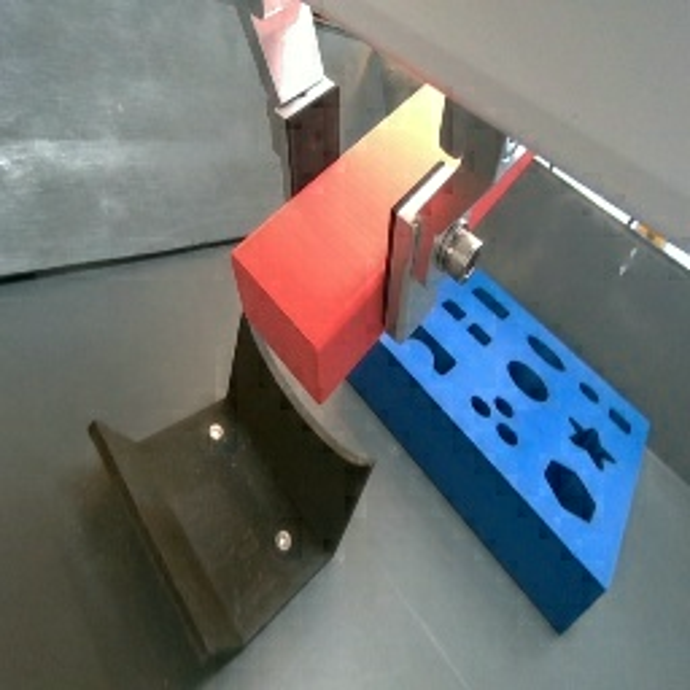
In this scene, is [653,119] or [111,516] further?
[111,516]

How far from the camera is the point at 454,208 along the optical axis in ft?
0.380

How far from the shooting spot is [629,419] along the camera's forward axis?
1.390 ft

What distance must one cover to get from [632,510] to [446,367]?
22.8 cm

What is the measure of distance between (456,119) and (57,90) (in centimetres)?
38.1

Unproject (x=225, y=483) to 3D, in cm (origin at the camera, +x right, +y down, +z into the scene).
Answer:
(-7.4, 6.9, 27.6)

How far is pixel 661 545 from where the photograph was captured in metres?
0.403

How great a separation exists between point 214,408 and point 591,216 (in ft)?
1.617

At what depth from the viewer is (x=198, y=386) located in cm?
32.7

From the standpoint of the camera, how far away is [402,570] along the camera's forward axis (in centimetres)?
29.1

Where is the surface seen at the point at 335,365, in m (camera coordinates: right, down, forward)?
(-0.001, 0.005, 0.129)

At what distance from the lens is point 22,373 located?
0.282m

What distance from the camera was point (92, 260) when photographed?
1.180 ft

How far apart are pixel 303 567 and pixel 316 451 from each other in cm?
5.5

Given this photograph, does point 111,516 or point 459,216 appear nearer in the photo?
point 459,216

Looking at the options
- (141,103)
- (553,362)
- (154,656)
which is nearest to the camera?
(154,656)

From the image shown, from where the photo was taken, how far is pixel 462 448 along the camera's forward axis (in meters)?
0.326

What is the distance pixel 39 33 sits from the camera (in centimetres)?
34.7

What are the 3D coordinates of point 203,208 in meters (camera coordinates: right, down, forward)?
(-0.139, -0.106, 0.437)

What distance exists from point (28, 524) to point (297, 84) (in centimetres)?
22.6

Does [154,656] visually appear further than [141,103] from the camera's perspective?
No

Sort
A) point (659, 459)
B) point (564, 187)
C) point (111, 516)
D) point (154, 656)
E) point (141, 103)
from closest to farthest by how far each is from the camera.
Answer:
1. point (154, 656)
2. point (111, 516)
3. point (141, 103)
4. point (659, 459)
5. point (564, 187)

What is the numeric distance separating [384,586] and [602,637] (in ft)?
0.583
